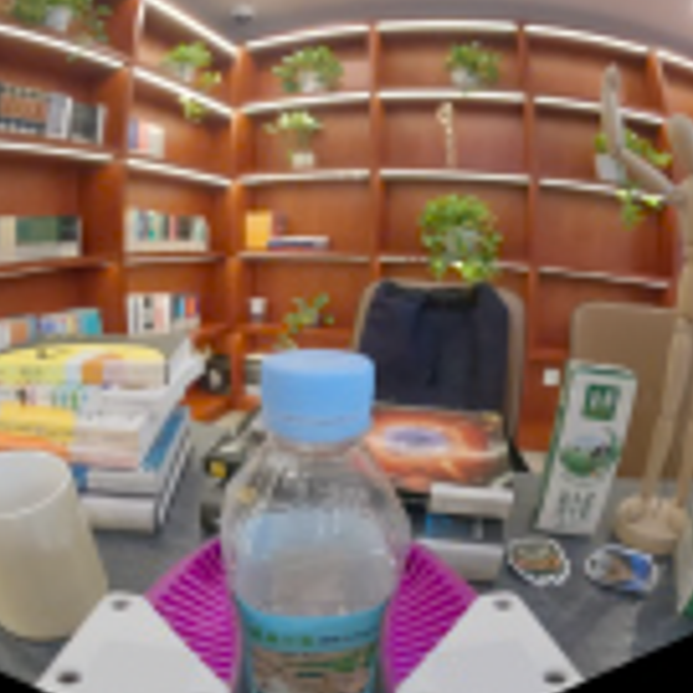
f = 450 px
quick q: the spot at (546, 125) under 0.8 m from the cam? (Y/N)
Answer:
N
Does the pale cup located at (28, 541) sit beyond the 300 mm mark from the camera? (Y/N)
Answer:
N
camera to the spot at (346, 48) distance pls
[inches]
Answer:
Approx. 83.2 in
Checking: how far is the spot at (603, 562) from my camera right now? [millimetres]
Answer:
Approx. 257 mm
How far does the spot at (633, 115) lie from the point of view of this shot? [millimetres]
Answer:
Approx. 1625 mm
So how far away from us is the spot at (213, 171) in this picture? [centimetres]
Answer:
Approx. 211.9 cm
